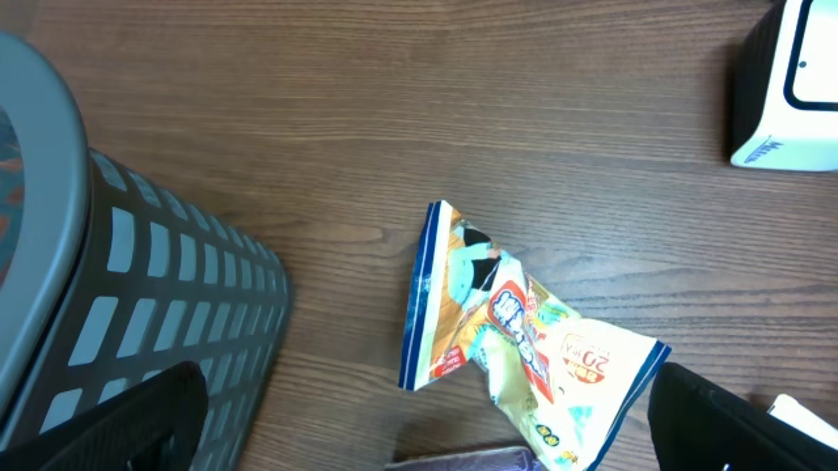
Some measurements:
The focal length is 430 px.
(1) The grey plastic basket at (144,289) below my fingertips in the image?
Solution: no
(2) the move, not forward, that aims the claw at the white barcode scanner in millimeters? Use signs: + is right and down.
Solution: [263, -2]
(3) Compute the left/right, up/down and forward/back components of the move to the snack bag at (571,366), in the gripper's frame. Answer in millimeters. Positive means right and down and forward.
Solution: [112, 154, 170]
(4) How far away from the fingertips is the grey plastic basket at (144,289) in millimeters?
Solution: 150
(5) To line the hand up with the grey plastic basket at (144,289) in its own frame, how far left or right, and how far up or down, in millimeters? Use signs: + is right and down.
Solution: [-120, 30]
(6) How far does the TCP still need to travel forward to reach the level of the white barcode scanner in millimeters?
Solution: 236
